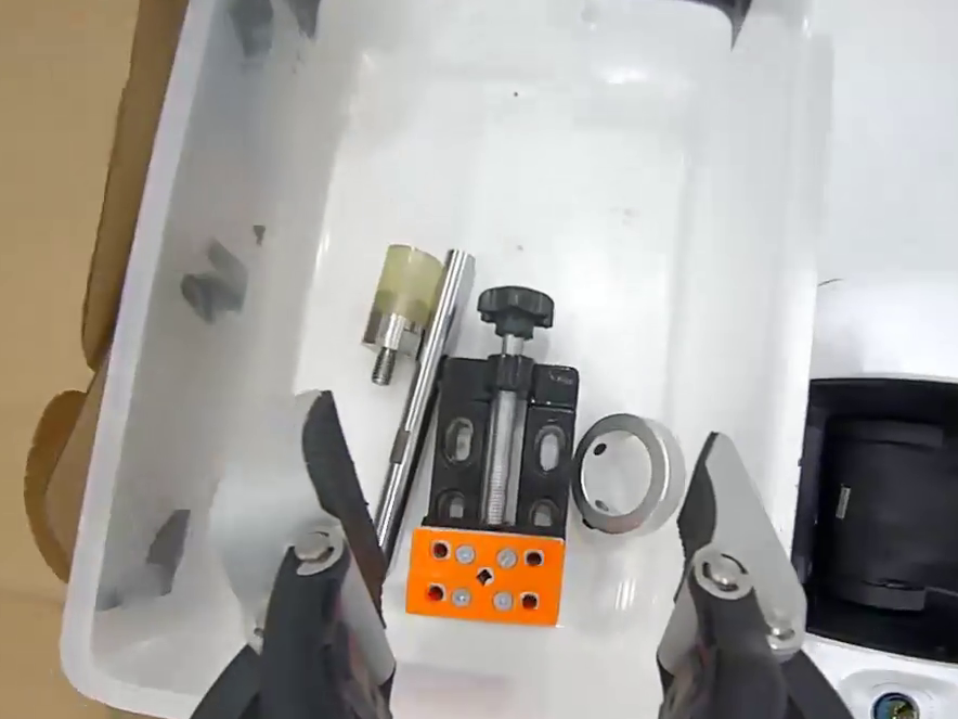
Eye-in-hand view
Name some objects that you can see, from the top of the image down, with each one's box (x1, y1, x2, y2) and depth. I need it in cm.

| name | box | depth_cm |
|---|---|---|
| metal rod | [374, 249, 475, 566] | 23.4 |
| black orange clamp vise | [406, 286, 579, 626] | 19.7 |
| silver metal ring | [572, 413, 686, 535] | 21.0 |

